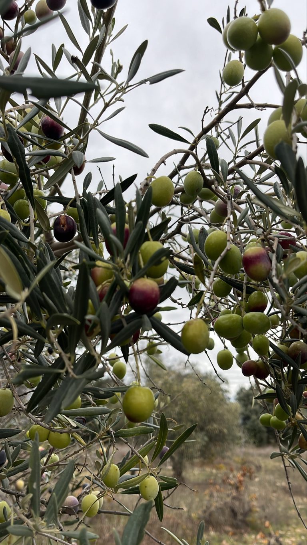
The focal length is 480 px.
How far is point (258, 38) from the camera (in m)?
0.34
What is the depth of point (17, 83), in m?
0.22
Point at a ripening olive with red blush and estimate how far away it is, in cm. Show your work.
Location: (144, 295)
Opposite edges: (141, 313), (146, 278)
Size in the image = sqrt((146 - 141)^2 + (313 - 278)^2) = 35 px
True size ≈ 2.1 cm
Depth = focal length * true size / size in the image = 480 * 2.1 / 35 = 28.8 cm
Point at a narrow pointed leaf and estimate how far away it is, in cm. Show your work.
Location: (35, 477)
Opposite edges: (35, 433), (36, 516)
Size in the image = sqrt((36 - 35)^2 + (516 - 433)^2) = 83 px
True size ≈ 5.1 cm
Depth = focal length * true size / size in the image = 480 * 5.1 / 83 = 29.5 cm
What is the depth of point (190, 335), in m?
0.30
